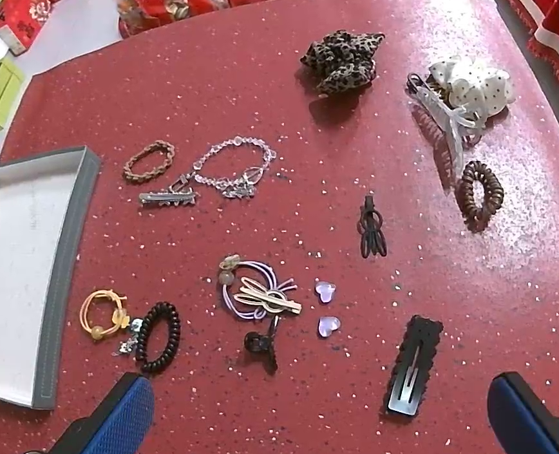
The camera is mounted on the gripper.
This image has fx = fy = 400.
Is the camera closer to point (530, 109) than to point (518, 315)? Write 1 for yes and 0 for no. 0
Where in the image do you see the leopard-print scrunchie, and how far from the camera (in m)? (343, 60), 0.394 meters
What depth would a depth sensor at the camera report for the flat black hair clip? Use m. 0.283
